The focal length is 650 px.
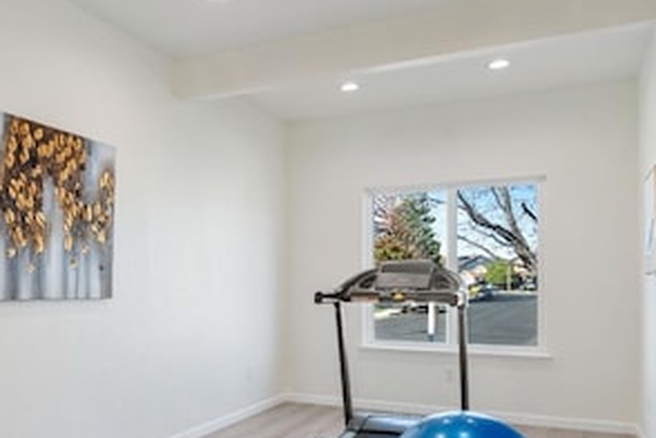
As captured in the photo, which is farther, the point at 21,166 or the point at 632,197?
the point at 632,197

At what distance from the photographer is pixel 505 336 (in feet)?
20.0

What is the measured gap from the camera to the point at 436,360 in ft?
20.0

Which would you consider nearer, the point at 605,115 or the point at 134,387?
the point at 134,387

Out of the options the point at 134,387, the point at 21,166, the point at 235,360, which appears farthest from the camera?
the point at 235,360

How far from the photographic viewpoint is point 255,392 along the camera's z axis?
5758 millimetres

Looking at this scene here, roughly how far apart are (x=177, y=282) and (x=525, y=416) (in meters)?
3.25

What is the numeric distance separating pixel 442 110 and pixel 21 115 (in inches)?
158

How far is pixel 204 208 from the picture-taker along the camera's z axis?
4.99 m

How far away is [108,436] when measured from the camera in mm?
3721

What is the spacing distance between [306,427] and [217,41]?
305cm

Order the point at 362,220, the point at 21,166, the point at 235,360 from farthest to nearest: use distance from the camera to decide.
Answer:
the point at 362,220 > the point at 235,360 > the point at 21,166

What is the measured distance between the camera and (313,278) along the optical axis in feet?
21.3

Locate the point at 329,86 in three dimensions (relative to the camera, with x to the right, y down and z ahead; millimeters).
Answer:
(-38, -1049, 5462)

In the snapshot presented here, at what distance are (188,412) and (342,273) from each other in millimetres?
2295

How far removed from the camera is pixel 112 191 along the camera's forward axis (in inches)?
151

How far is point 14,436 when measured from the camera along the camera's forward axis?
9.82 ft

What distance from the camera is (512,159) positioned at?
6.06 m

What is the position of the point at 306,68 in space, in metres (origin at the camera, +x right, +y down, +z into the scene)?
(-0.17, -0.96, 4.37)

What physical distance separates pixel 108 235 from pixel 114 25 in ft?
4.36

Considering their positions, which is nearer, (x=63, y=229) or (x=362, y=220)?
(x=63, y=229)

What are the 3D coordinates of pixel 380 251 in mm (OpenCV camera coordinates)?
(455, 332, 6506)

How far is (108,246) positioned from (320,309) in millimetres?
3012
